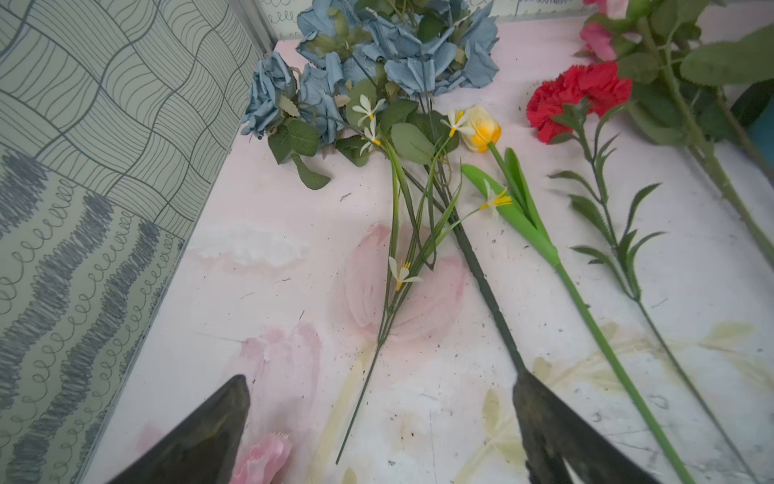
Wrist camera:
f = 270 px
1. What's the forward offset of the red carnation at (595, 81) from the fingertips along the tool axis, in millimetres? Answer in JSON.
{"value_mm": 191}
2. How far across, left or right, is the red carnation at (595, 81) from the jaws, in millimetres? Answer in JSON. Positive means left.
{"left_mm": -177}
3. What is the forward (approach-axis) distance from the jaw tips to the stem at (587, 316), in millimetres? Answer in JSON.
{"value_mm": 92}
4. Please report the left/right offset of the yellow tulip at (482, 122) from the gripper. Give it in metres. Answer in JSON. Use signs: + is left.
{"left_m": -0.094}
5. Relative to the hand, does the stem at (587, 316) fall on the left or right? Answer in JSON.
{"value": "right"}
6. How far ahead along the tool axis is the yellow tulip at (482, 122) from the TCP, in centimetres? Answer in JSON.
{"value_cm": 20.9}
